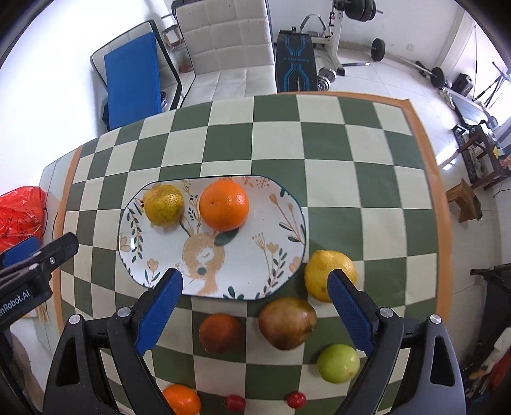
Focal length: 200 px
Question: If this photo were rotated a quarter turn clockwise, would the yellow citrus end up above or below the brownish pear?
Answer: Above

Question: If a curtain were drawn across the photo starting from the left edge, would the green apple be hidden before the centre is?
Answer: No

Question: Which direction, right or left, would the yellow citrus need to go to end up on the other side of the brownish pear as seen by the camera?
Answer: Right

Question: If the image were flipped left-to-right, on which side of the green apple would the orange seen at (224, 205) be, left or right?
Answer: Right

Question: Scanning the photo from top to bottom, do you reach the brownish pear before the yellow citrus?
Answer: No

Question: Trimming the image from the bottom edge upward, which of the brownish pear or the yellow citrus stays visible longer?
Answer: The yellow citrus

